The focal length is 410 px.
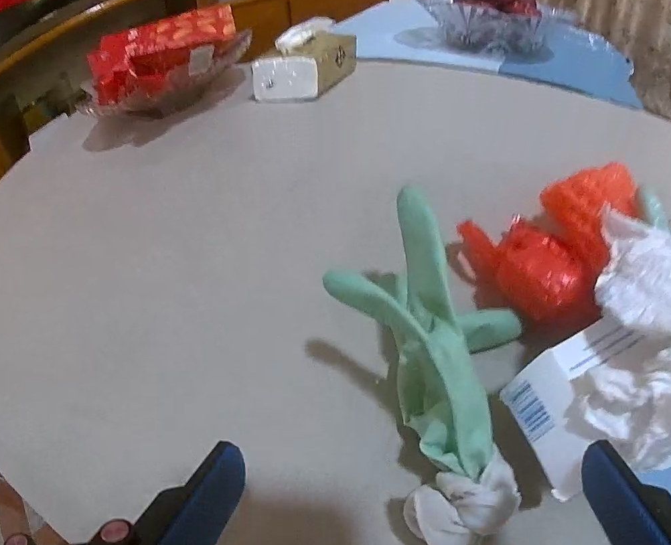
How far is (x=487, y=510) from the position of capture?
0.123 meters

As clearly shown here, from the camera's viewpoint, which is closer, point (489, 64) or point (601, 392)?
point (601, 392)

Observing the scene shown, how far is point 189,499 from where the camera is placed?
8.2cm

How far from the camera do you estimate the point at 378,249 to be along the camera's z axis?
0.260 meters

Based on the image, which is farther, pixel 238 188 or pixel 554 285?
pixel 238 188

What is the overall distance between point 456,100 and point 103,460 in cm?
45.5

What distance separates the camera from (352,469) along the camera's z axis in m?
0.166

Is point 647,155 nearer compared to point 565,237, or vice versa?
point 565,237

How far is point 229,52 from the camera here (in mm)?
459

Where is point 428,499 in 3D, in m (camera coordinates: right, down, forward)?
(0.032, 0.083, 0.132)

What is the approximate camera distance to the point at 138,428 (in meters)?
0.195

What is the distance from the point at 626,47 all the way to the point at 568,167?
6.866 ft

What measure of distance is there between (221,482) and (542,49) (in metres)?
0.766

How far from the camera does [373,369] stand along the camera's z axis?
20.1 cm

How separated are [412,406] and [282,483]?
6.9 centimetres

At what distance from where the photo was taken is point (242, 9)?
98.5cm

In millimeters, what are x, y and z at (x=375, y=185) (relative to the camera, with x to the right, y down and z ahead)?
(29, -66, 310)
